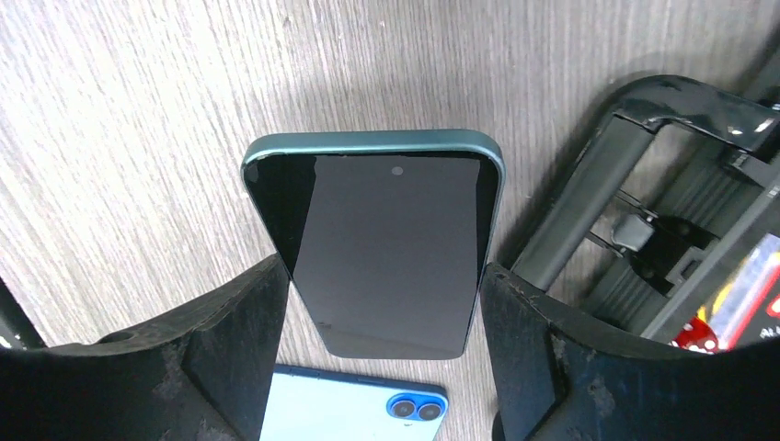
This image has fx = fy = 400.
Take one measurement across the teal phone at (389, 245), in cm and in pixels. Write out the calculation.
Real span ~ 6.8 cm
Edge pixels: (276, 248), (488, 243)
Span in pixels = sqrt((488 - 276)**2 + (248 - 243)**2) = 212 px
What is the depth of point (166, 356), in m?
0.067
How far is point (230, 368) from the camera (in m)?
0.093
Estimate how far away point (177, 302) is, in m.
0.213
